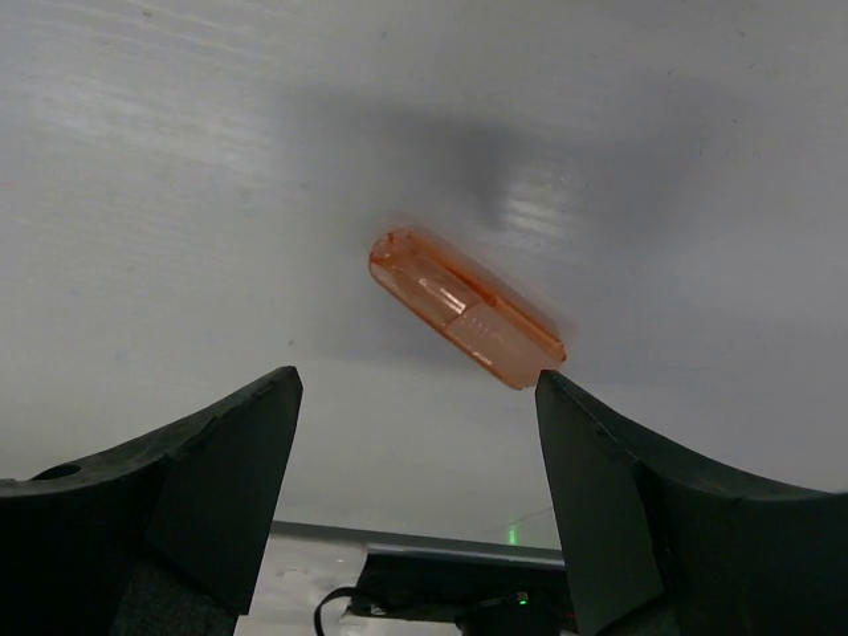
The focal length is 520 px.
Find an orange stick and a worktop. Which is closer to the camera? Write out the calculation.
Orange stick: pixel (464, 312), depth ~ 17.8 cm
Worktop: pixel (199, 159), depth ~ 15.1 cm
Compare the depths: 15.1 < 17.8
Closer to the camera: worktop
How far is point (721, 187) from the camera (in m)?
0.163
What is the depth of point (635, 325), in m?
0.200
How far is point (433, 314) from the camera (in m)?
0.178
